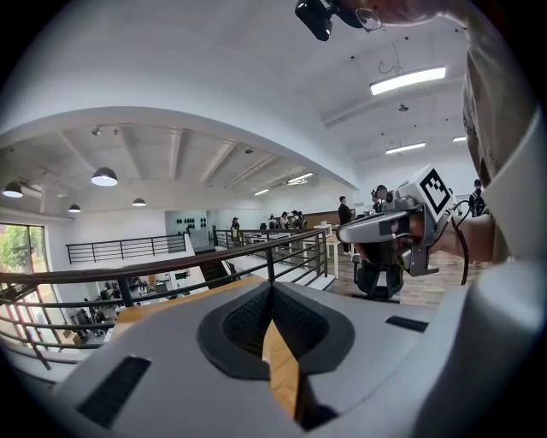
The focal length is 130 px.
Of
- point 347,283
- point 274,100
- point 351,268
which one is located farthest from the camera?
point 351,268

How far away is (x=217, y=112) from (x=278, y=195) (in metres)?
5.31

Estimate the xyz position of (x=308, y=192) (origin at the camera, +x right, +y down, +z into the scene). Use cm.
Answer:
(159.0, -114.5, 550.9)

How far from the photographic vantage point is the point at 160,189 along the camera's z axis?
14.942 ft

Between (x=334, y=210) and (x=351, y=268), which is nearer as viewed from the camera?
(x=351, y=268)

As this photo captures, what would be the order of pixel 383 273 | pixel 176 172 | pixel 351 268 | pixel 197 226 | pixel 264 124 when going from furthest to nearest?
1. pixel 197 226
2. pixel 176 172
3. pixel 351 268
4. pixel 264 124
5. pixel 383 273

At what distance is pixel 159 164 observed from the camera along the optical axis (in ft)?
11.83

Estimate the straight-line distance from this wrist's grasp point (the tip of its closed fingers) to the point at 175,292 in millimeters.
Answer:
1032

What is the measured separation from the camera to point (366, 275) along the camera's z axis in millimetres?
1093

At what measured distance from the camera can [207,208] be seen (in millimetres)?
5973

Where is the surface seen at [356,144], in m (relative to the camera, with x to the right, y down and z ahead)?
(2.672, -2.382, 3.346)

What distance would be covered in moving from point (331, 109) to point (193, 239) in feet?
24.31

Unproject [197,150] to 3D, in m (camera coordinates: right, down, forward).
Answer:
(-2.458, -2.202, 3.549)

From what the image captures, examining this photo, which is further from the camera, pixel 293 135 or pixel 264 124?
pixel 293 135

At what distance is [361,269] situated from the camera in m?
1.14

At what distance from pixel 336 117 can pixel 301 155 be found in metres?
1.82

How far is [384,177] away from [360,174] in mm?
922

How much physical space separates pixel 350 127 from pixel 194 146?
14.800 feet

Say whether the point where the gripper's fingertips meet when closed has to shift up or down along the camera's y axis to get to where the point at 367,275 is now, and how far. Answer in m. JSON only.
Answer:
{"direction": "down", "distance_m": 0.521}

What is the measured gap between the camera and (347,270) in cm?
237.4

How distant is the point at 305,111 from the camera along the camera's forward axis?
2.05 meters

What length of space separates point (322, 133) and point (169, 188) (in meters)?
6.27

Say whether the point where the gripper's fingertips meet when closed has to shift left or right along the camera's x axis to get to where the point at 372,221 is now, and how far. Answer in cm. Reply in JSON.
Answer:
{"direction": "right", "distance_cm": 13.4}

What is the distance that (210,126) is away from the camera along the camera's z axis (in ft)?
3.17

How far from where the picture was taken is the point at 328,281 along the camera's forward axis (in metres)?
1.96

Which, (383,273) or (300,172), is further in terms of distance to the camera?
(300,172)

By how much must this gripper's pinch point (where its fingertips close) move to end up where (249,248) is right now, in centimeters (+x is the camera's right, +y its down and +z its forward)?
(-21.5, 21.5, 102.7)
